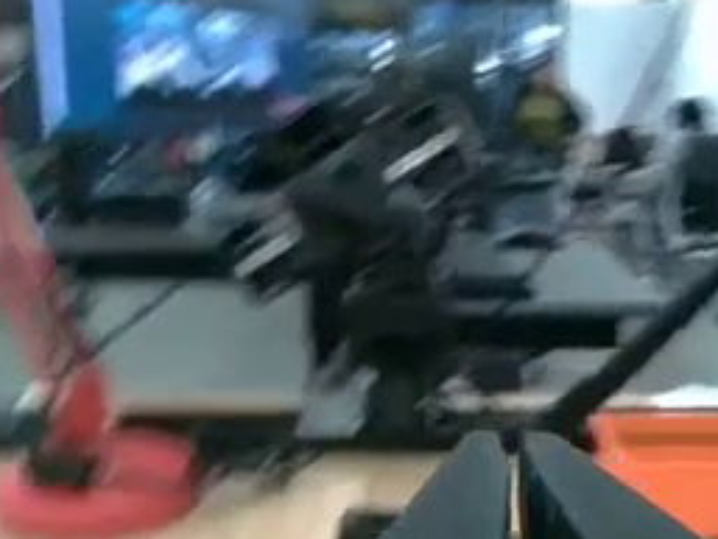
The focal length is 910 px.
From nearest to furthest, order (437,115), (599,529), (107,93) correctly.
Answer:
(599,529), (437,115), (107,93)

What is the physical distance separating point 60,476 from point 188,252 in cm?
51.0

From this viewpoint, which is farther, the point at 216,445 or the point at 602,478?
the point at 216,445

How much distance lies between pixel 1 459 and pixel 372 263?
1.188 feet

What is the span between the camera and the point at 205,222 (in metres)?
1.179

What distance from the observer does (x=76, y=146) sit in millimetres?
1134

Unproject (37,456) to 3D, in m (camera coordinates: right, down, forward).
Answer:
(-0.225, 0.132, 0.647)

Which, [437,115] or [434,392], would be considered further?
[434,392]

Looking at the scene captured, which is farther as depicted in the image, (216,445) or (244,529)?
(216,445)

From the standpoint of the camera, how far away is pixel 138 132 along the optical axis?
47.70 inches

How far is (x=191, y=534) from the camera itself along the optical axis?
628 millimetres

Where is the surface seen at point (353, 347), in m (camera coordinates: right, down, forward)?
(-0.004, 0.068, 0.785)

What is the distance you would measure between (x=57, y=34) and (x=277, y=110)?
0.507 meters

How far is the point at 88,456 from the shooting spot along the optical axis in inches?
25.47

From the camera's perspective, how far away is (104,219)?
1163 mm

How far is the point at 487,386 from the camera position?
908mm

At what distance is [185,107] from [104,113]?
0.561 ft

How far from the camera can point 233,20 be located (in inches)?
55.18

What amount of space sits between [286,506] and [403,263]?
0.206 metres

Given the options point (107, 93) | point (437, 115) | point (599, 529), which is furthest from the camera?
point (107, 93)

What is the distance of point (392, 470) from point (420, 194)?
25.7 cm

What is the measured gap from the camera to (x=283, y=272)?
2.074 ft

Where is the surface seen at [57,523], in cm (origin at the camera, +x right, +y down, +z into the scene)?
(-20.1, 17.0, 61.2)
